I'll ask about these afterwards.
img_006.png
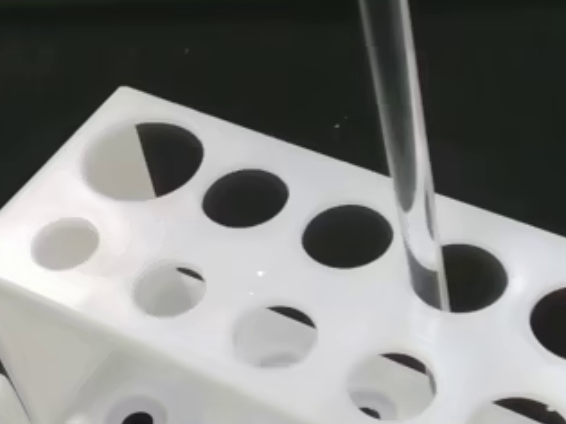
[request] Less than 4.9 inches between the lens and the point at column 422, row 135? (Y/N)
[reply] N
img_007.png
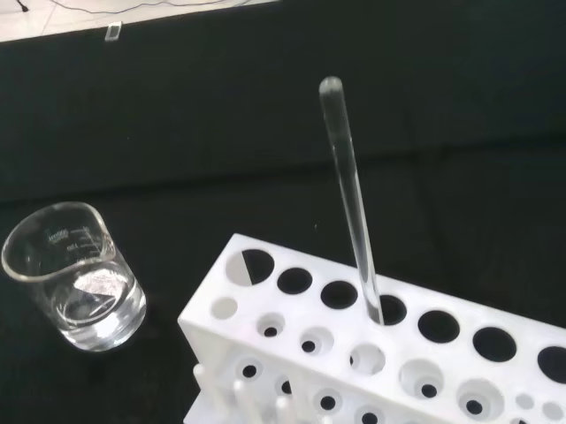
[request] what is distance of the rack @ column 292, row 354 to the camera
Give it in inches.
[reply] The distance from the camera to the rack @ column 292, row 354 is 11.4 inches.
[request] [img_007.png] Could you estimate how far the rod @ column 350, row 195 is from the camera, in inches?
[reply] Looking through the camera, the rod @ column 350, row 195 is about 8.8 inches away.
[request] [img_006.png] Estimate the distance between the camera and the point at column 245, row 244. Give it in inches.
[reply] The range from the camera to the point at column 245, row 244 is 10.2 inches.
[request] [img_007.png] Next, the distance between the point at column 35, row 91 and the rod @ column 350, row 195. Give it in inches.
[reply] Straight-line distance, the point at column 35, row 91 to the rod @ column 350, row 195: 22.6 inches.
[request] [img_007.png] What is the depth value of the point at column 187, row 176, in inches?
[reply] Looking through the camera, the point at column 187, row 176 is about 20.8 inches away.
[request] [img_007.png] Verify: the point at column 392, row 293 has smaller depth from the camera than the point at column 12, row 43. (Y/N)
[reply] Y
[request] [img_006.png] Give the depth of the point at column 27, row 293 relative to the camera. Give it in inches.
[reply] The distance from the camera to the point at column 27, row 293 is 10.1 inches.
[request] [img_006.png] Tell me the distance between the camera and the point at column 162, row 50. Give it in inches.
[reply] The picture puts the point at column 162, row 50 at a depth of 17.7 inches.
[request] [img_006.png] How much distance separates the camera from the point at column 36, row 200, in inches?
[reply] Along the camera's viewing axis, the point at column 36, row 200 is 10.8 inches out.
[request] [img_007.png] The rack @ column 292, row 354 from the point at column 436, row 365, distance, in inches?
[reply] The 3D distance between the rack @ column 292, row 354 and the point at column 436, row 365 comes to 2.9 inches.
